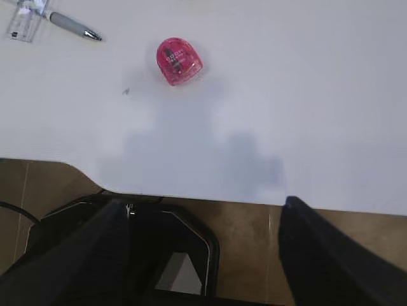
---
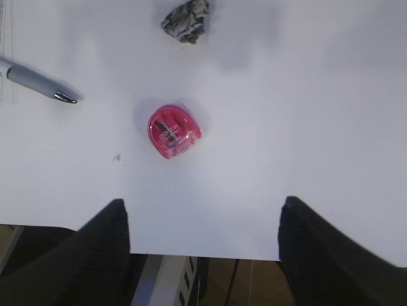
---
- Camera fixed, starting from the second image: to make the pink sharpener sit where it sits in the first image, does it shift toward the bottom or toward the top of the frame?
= toward the top
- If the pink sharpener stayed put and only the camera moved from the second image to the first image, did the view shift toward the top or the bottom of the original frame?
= the bottom
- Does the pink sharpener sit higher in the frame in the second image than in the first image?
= no
